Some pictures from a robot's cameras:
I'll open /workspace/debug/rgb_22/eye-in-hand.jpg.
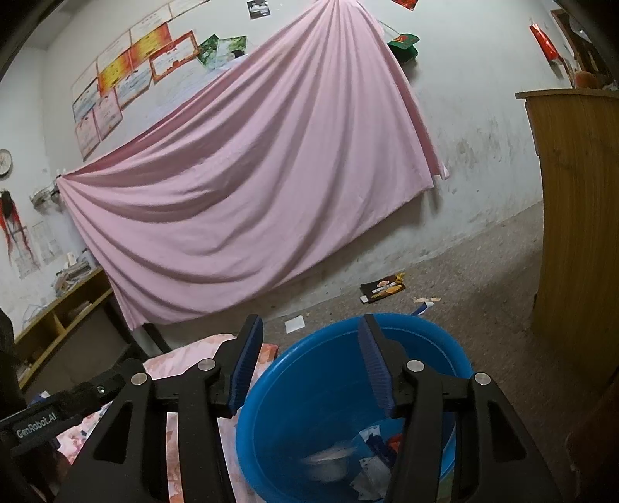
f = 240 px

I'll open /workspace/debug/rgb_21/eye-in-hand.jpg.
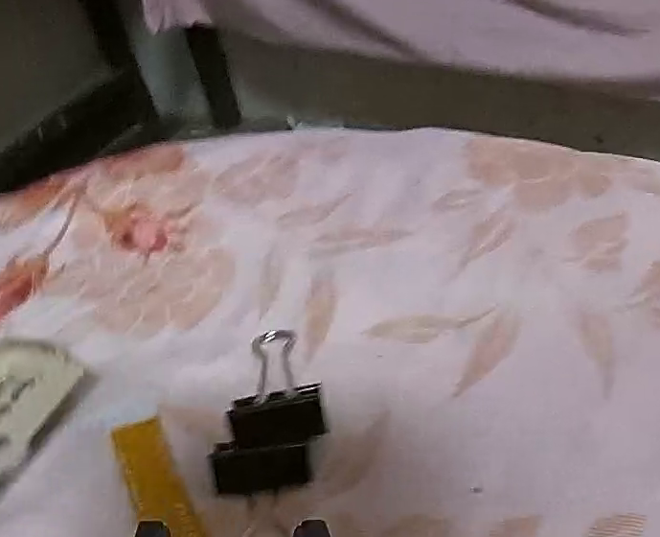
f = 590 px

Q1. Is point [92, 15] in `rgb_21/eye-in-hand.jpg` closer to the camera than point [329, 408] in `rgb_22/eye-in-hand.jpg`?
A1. no

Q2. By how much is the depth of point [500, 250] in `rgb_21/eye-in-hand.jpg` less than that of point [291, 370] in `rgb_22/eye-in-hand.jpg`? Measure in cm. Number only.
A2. 12.5

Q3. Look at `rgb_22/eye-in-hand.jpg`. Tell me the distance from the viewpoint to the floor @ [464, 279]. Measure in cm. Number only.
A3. 88.0

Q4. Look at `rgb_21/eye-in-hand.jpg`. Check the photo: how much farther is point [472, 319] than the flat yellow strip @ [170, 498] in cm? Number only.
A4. 3.4

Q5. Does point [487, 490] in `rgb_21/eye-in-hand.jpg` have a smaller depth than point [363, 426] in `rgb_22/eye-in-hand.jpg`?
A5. yes

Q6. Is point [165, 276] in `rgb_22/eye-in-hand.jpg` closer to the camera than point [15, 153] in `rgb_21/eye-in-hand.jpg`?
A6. yes

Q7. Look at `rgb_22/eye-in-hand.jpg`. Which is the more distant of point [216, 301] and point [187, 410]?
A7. point [216, 301]

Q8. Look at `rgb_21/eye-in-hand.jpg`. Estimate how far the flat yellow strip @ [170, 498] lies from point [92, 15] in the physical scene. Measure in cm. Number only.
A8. 142.9

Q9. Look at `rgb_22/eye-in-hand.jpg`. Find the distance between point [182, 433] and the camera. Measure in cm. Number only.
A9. 4.4

